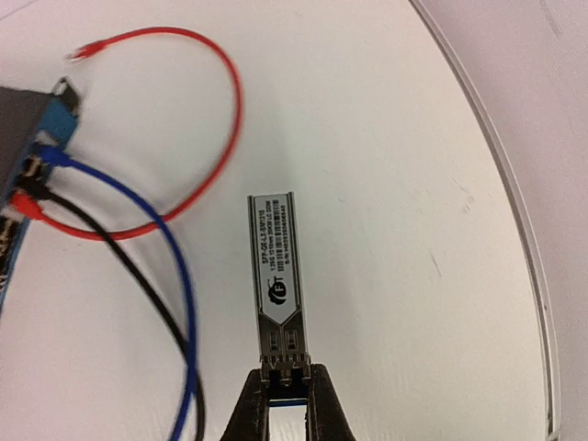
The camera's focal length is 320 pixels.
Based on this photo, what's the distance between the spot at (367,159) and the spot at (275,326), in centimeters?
Just about 16.8 cm.
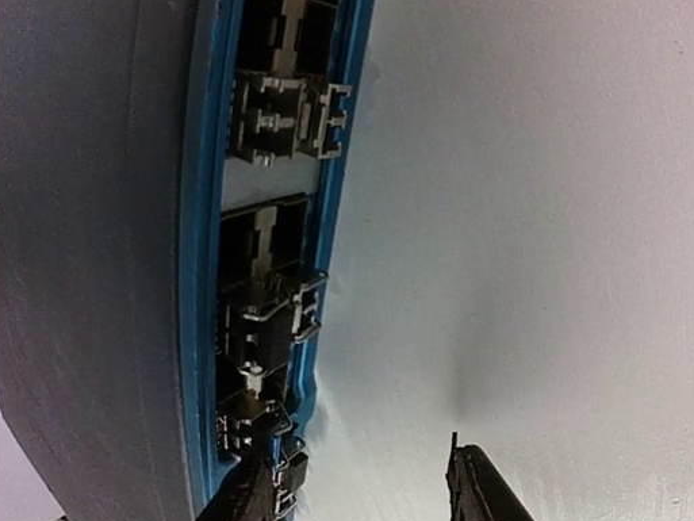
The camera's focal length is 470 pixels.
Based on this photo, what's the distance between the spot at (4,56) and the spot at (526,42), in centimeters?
Just about 15.3 cm.
